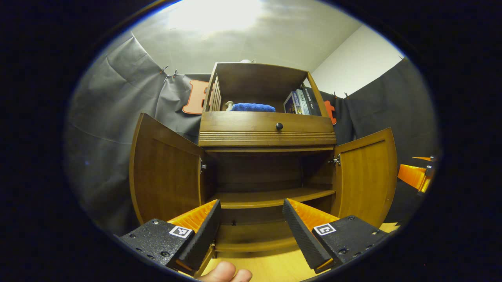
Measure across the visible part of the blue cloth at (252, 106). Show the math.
Physical size ~ 16.9 cm
Edge pixels: (232, 106), (274, 107)
Apparent size = sqrt((274 - 232)**2 + (107 - 106)**2) = 42 px
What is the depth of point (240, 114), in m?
0.435
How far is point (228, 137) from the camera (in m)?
0.403
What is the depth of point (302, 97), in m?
0.625
